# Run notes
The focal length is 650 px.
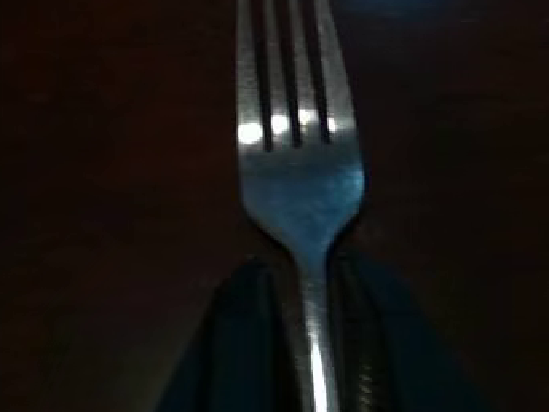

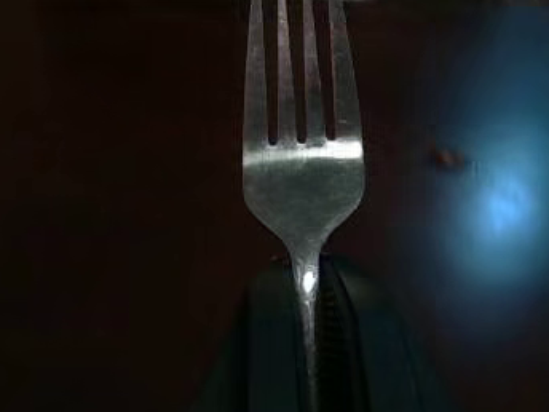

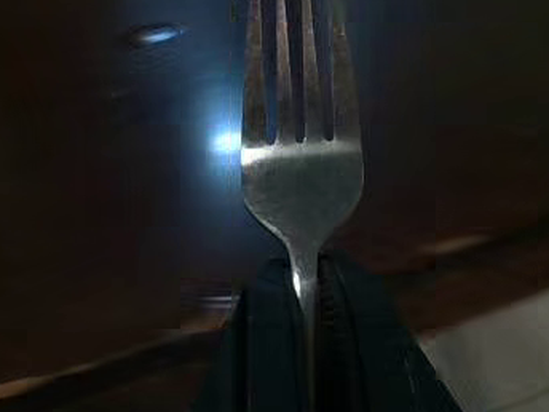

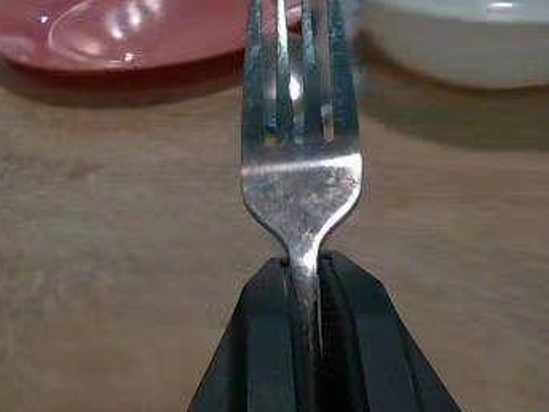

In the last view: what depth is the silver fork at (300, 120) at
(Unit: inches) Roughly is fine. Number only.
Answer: 5
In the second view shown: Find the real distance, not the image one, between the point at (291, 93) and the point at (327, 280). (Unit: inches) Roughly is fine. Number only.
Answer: 2
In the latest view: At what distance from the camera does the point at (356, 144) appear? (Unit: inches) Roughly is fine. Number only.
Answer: 5
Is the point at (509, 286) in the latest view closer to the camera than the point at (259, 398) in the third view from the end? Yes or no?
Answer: No
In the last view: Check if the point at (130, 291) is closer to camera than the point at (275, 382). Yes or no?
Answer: No
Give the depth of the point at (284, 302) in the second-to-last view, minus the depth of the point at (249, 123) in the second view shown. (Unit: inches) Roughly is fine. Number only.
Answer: -2
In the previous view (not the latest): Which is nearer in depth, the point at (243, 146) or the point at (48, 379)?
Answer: point at (243, 146)
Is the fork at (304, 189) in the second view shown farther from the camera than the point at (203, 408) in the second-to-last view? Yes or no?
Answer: Yes
